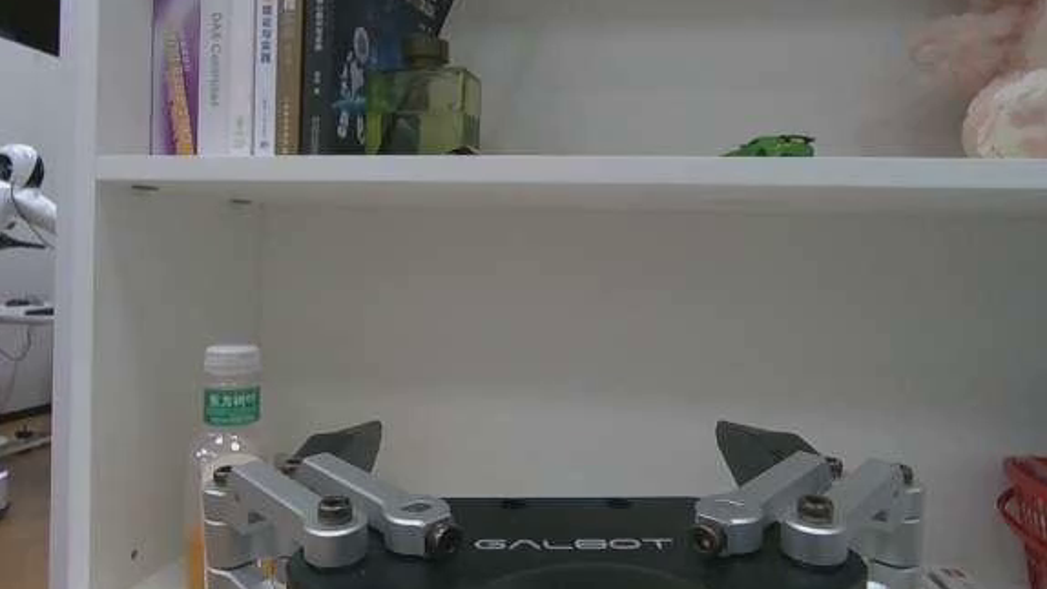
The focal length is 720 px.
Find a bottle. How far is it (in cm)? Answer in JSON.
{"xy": [424, 104], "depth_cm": 59.9}
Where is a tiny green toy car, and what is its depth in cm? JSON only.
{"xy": [792, 143], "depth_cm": 48.9}
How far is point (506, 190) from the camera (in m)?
0.54
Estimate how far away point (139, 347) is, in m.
0.58
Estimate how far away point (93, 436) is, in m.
0.54
